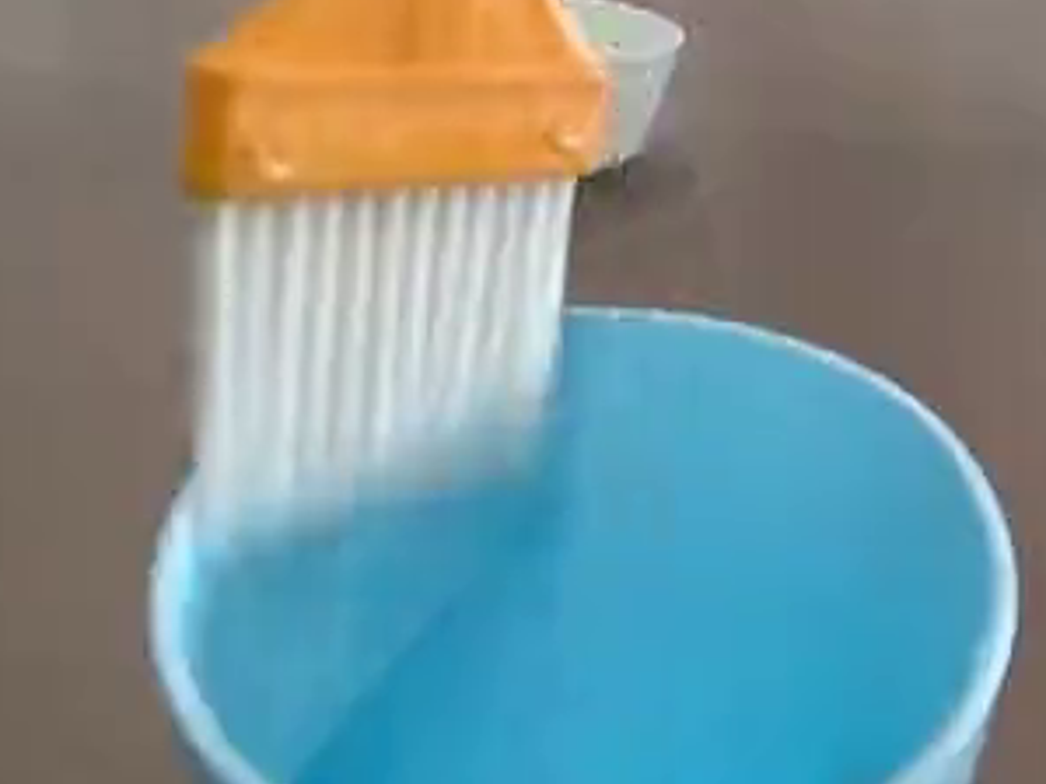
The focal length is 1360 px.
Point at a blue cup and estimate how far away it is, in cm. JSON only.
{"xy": [585, 750], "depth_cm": 15.8}
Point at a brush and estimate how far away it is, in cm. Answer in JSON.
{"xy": [400, 120], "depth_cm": 11.0}
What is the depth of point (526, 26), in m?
0.115
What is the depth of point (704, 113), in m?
0.588
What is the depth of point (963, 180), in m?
0.528
